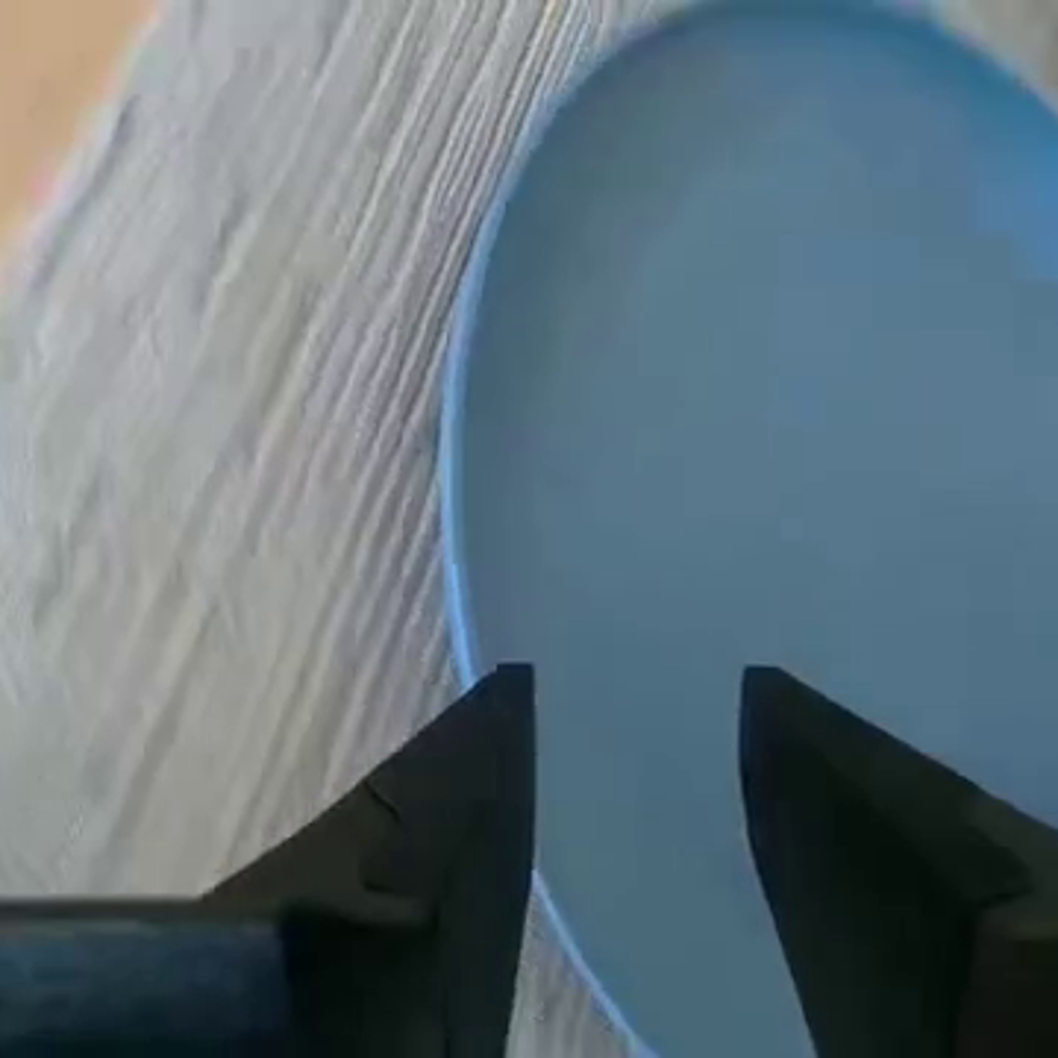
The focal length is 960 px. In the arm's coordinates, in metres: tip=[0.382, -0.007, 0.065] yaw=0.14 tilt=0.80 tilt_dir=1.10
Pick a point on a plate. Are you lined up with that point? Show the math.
Plate: at (847, 454)
Where the gripper would land, going straight down: (427, 741)
Offset right in the image: about 0.099 m
Offset up in the image: about 0.068 m
Image right, in the arm's axes = (cos(yaw), sin(yaw)) = (cos(0.14), sin(0.14)) = (0.990, 0.140)
Image up, in the arm's axes = (-sin(yaw), cos(yaw)) = (-0.140, 0.990)
Move = offset right * image right + offset up * image up = 0.099 * (0.990, 0.140) + 0.068 * (-0.140, 0.990) = (0.088, 0.081) m
Target = tip + move = (0.382, -0.007) + (0.088, 0.081) = (0.470, 0.074) m
Length of the move = sqrt(0.088^2 + 0.081^2) = 0.120 m
Lined up (within 0.02 m)? 0.120 >= 0.02, so no
